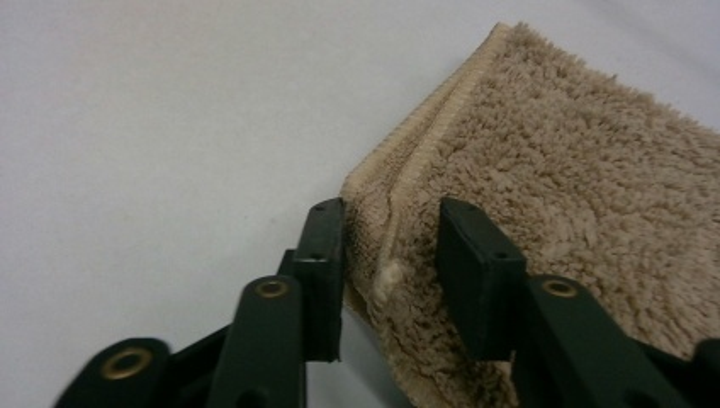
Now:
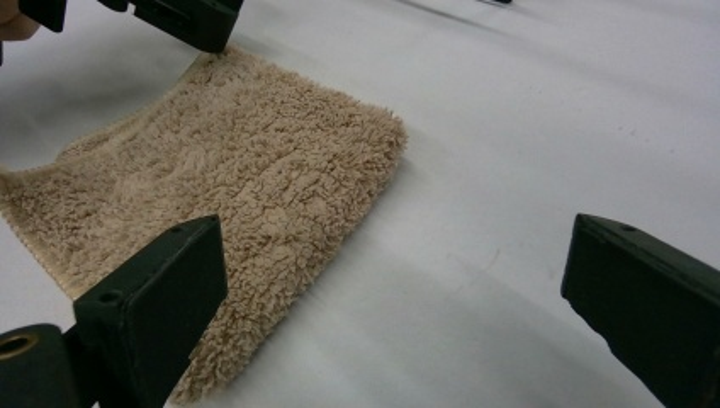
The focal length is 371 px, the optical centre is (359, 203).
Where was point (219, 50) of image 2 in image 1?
moved
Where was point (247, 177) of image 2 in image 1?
moved
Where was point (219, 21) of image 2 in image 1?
moved
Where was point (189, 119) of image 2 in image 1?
moved
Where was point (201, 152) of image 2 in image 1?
moved
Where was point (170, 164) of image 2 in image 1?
moved
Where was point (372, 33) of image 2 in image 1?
out of view
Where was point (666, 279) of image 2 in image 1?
on the gripper
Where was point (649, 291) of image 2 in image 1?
on the gripper
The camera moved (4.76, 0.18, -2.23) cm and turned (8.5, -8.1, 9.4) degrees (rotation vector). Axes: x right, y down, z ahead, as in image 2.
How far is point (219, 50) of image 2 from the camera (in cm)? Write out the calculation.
Match in image 1: it moved, so can't triangulate
Depth by eye ≈ 18.9 cm
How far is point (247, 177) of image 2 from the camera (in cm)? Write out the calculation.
Match in image 1: it moved, so can't triangulate
Depth by eye ≈ 14.7 cm
